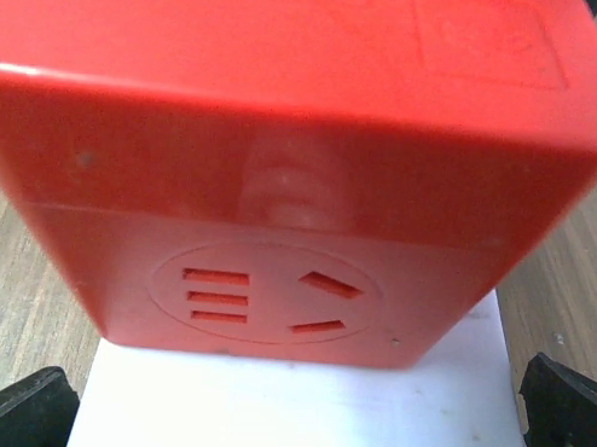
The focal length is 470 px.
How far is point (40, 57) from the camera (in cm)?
3.5
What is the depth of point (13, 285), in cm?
11.9
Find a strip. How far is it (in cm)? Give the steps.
Location: (297, 446)
Endpoints: (81, 405), (515, 405)
Size in the image = 515 - 81 = 434 px
Actual size: about 7.7 cm
Depth = focal length * actual size / size in the image = 470 * 7.7 / 434 = 8.3 cm
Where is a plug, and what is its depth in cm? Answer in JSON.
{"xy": [273, 120], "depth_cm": 3.6}
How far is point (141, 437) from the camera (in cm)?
7.6
